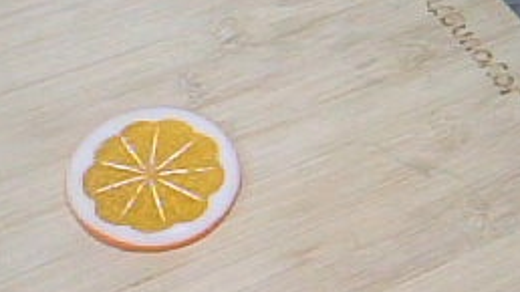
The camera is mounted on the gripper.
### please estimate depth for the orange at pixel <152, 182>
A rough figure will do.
The orange at pixel <152, 182> sits about 13in away.

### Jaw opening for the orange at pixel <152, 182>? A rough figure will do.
I'd estimate 2in.

